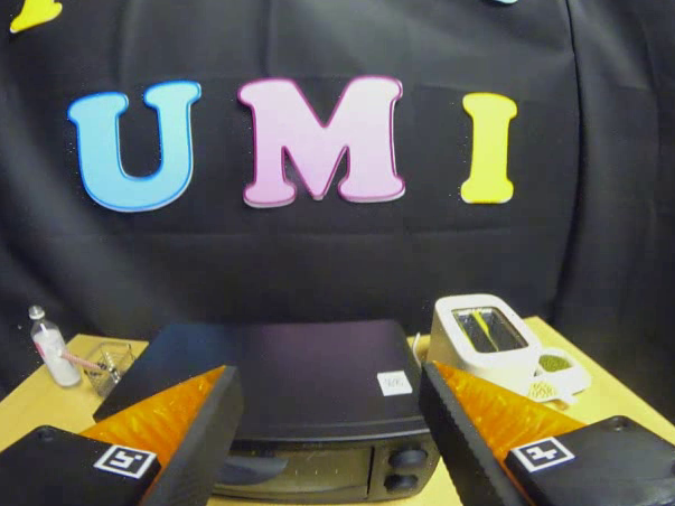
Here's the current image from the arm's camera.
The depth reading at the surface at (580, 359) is 548 mm.
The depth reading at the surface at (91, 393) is 508 mm.
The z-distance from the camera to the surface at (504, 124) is 854 mm.
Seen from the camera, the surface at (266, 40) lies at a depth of 697 mm.
